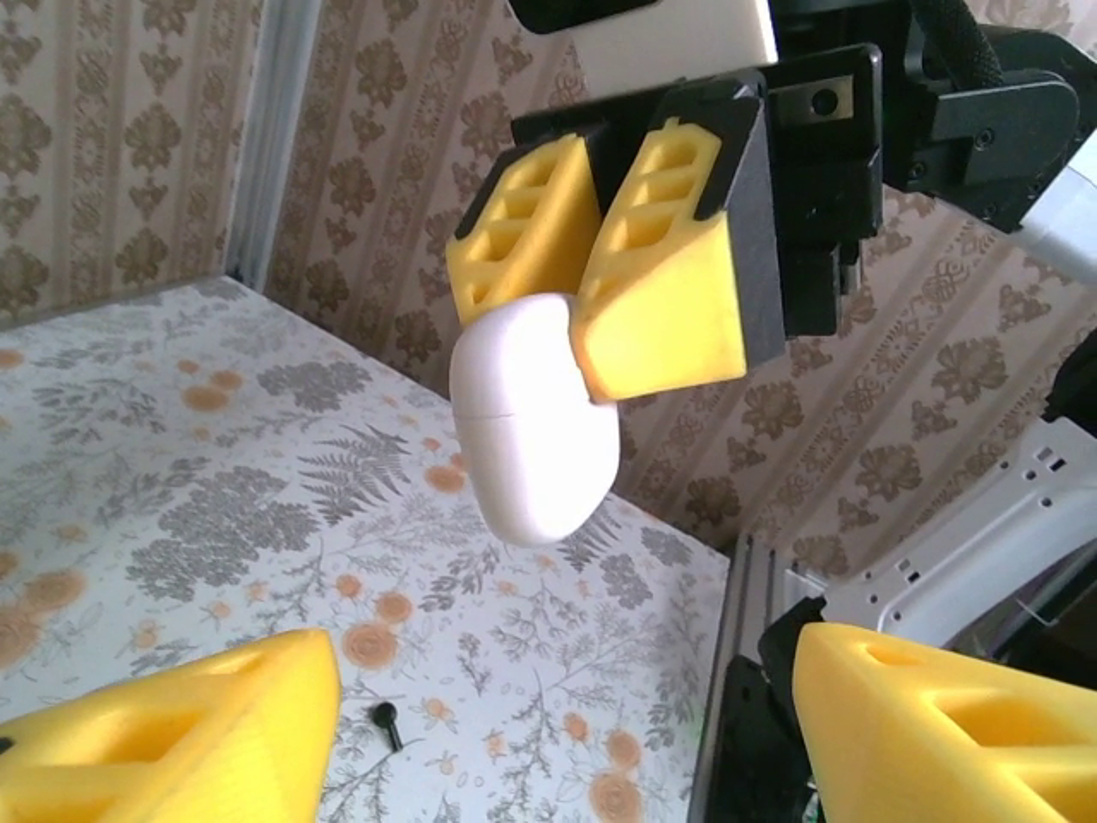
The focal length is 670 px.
Next: overall length of the white charging case. I need it in metres.
Probably 0.043 m.

How wide is the white charging case where the fingers would close on it? I need it in metres.
About 0.025 m across.

